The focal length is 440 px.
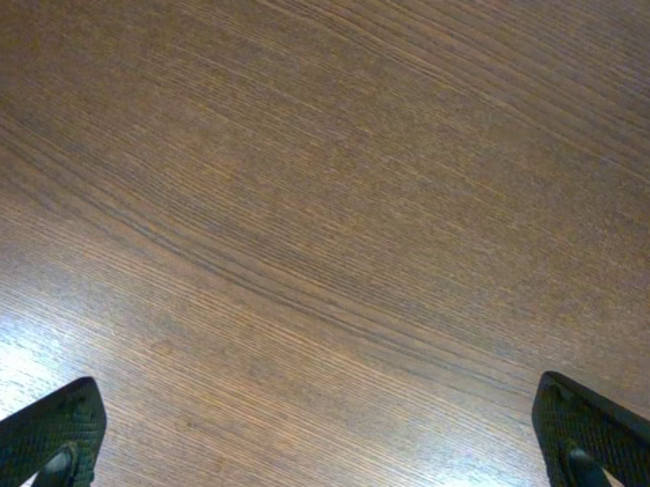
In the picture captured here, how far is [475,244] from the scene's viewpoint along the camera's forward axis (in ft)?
0.897

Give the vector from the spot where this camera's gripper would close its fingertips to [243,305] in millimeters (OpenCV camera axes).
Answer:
(-50, 5, 181)

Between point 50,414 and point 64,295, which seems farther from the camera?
point 64,295

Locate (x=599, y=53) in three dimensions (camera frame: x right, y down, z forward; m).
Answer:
(0.167, -0.116, 0.266)

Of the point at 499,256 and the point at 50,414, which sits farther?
the point at 499,256

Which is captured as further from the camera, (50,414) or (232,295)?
(232,295)

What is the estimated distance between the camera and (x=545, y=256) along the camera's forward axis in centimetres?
27.4

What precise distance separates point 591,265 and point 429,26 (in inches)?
7.02

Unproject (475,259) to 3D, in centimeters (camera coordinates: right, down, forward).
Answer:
(9.4, 1.0, 27.4)

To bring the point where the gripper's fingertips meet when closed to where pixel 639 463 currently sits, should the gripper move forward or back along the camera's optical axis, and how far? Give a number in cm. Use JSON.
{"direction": "back", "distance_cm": 2.9}

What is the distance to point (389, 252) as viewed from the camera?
0.899ft

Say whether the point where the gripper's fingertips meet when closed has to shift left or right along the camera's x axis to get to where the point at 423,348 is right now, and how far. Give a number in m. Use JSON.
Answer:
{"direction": "right", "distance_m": 0.064}

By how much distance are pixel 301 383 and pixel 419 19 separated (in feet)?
0.777

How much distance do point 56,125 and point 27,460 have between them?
0.839 ft

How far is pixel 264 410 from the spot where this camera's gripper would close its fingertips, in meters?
0.203

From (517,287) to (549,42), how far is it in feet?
0.494

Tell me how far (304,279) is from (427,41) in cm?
16.4

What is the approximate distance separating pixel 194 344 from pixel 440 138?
201 mm

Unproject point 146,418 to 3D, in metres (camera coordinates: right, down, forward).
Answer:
(-0.115, 0.114, 0.282)

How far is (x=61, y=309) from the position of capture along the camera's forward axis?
277 millimetres

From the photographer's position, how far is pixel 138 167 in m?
0.271

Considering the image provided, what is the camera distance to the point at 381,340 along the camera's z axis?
27.8 centimetres

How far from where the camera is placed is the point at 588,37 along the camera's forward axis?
10.45 inches

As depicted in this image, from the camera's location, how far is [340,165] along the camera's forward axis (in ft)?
0.889

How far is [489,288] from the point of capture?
275 mm
